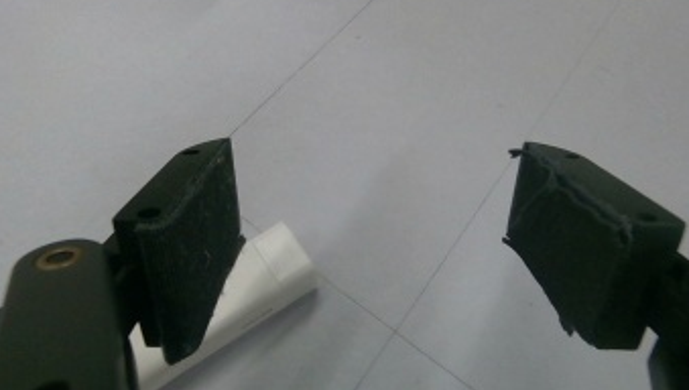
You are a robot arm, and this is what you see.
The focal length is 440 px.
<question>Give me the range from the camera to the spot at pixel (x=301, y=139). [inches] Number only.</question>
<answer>6.7</answer>
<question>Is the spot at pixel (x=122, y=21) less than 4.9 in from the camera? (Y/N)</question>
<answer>N</answer>
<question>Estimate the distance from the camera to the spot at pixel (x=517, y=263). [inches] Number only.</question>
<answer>5.9</answer>
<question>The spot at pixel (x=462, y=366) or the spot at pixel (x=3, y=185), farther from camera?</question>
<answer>spot at pixel (x=3, y=185)</answer>
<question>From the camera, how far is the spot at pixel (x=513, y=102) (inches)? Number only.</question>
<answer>7.1</answer>
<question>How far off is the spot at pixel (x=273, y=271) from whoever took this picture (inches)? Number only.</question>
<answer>5.0</answer>
